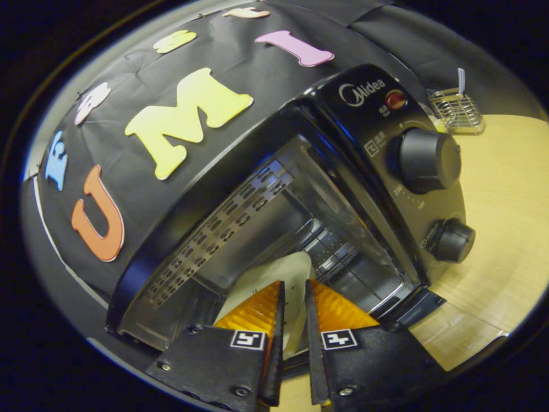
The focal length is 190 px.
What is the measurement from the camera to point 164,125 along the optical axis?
0.434m

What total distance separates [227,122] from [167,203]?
30.8 centimetres

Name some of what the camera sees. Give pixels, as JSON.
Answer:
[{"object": "pale plate", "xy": [274, 274]}, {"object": "wire holder", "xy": [456, 110]}]

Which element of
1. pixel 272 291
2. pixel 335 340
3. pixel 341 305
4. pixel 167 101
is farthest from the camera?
pixel 167 101

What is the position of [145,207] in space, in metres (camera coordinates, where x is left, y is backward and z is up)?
(0.390, -0.454, -0.002)

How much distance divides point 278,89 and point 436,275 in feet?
1.920

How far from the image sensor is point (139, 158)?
1.412 feet

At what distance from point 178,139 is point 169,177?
0.125 metres

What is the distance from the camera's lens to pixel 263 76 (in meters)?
0.431

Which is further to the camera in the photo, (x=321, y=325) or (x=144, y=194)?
(x=144, y=194)

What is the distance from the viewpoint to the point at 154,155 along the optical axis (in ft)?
1.451

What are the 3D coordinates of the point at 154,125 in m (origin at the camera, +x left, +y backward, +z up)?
(0.380, -0.428, 0.280)

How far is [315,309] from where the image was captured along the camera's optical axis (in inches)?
3.52

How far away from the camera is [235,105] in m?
0.447

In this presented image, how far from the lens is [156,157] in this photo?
444 millimetres

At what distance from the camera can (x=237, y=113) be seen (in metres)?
0.452

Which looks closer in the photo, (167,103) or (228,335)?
(228,335)

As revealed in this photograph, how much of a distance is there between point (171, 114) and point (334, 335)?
633 mm
